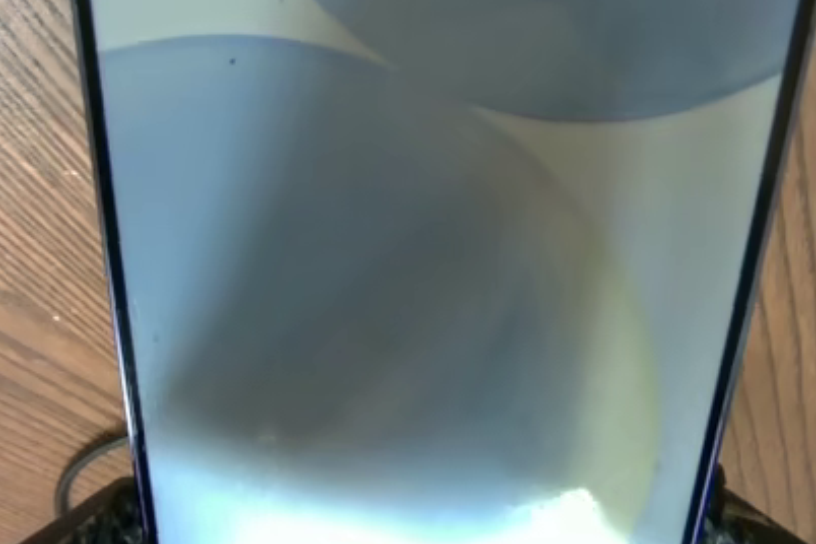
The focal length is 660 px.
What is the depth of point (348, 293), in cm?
7.1
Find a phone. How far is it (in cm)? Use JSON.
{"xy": [441, 112], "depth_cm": 6.3}
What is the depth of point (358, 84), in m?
0.063
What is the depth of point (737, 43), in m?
0.060
